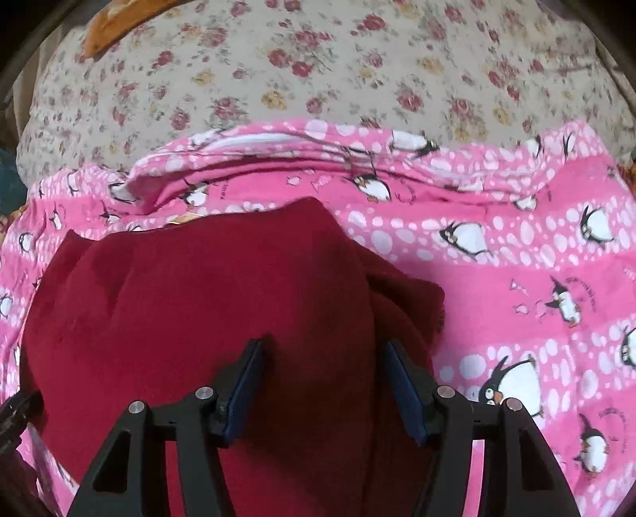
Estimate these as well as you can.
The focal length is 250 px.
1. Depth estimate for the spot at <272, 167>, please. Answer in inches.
~8.3 in.
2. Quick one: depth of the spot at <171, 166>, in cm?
~19.4 cm.
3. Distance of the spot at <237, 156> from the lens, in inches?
~7.4 in.
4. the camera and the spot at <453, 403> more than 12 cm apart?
No.
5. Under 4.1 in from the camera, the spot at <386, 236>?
No.
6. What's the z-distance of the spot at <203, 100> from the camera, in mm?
~200 mm.
